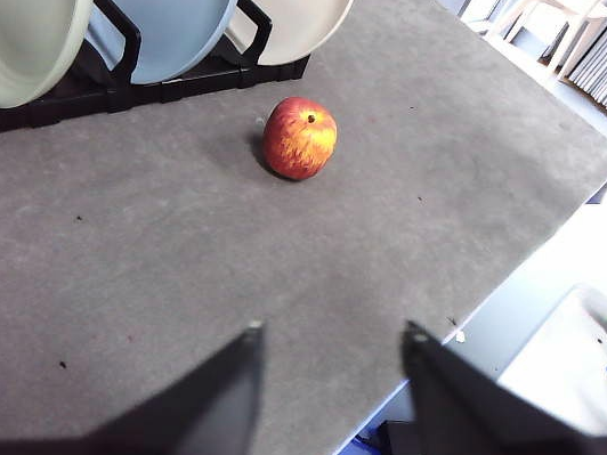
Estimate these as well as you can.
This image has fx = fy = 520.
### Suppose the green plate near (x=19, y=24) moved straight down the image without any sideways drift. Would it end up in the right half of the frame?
No.

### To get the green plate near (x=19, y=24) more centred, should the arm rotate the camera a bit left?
Yes.

